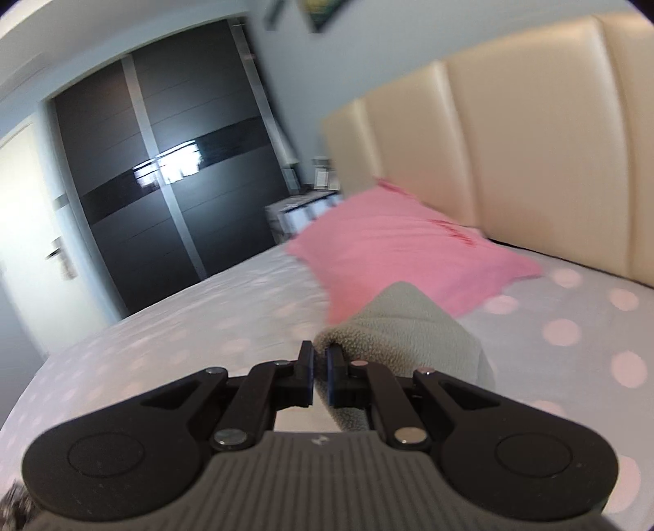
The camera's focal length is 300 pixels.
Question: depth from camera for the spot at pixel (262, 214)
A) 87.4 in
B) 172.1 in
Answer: A

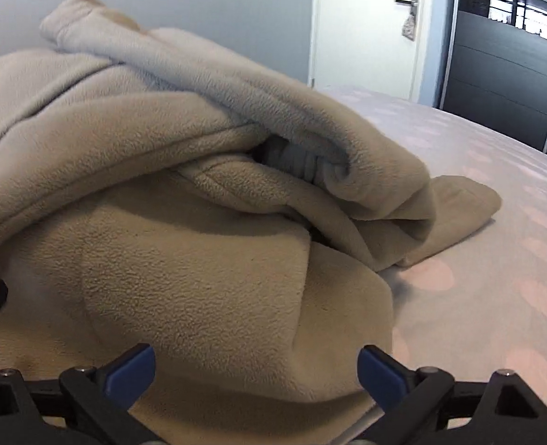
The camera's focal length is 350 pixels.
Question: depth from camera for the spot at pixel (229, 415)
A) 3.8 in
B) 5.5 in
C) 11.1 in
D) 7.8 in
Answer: D

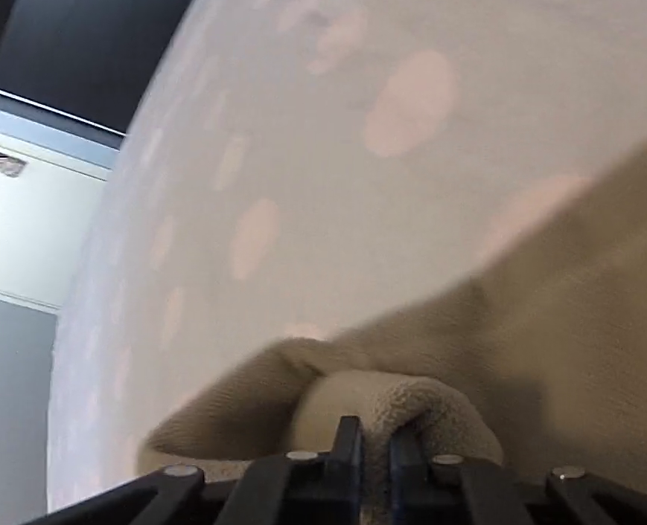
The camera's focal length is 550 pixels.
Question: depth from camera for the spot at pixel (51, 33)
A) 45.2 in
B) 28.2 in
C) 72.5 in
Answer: C

